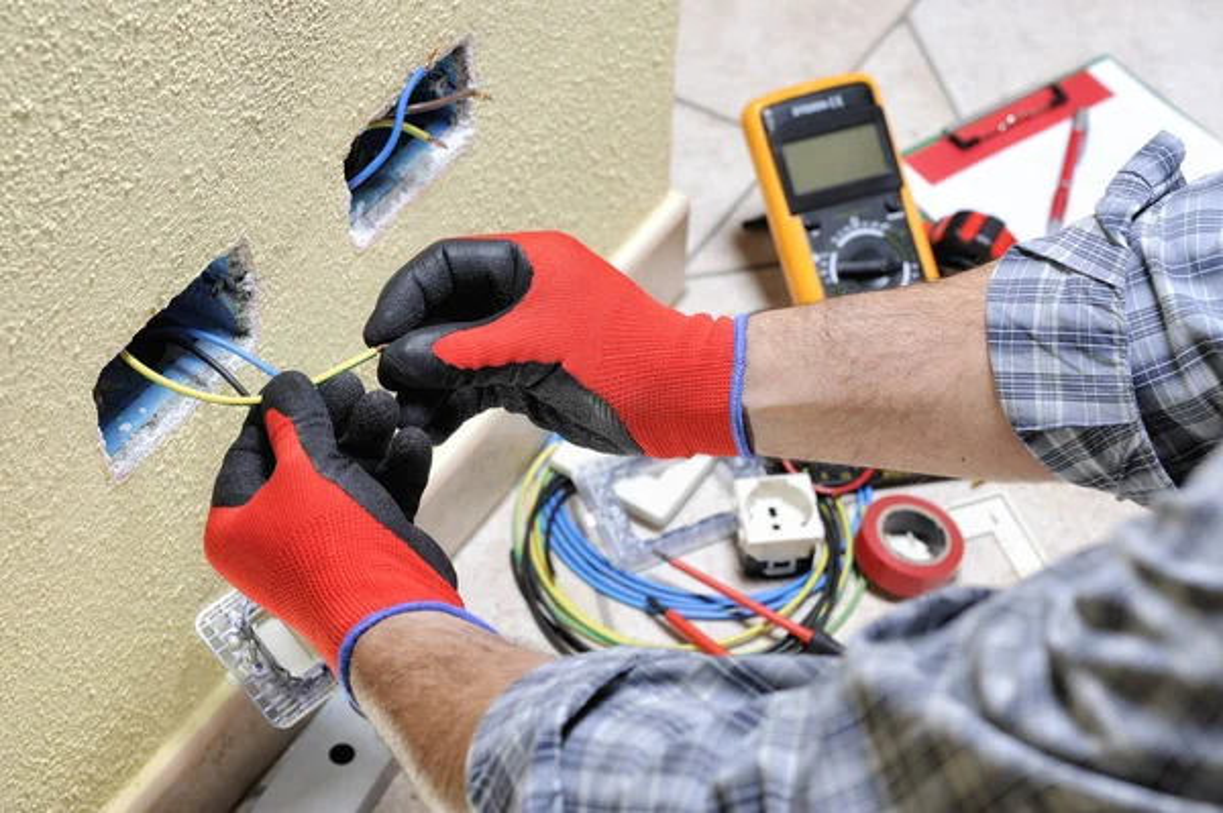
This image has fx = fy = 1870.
Which is closest to the camera between the plaid shirt cuff at column 1109, row 333 and the blue cable coil? Answer: the plaid shirt cuff
need width of the red and black work glove at column 557, row 347 Answer: About 0.091 m.
Which of these two is the bigger thing: the blue cable coil, the wire bundle? Answer: Probably the wire bundle.
Distance between the blue cable coil at column 651, row 587 and the plaid shirt cuff at column 1109, row 333 please Answer: My estimate is 0.351 m.
How long is the plaid shirt cuff at column 1109, row 333 at its longest point? Answer: Around 0.165 m long.
Which of the wire bundle or the red and black work glove at column 557, row 347 is the shorter distance from the camera? Answer: Closer: the red and black work glove
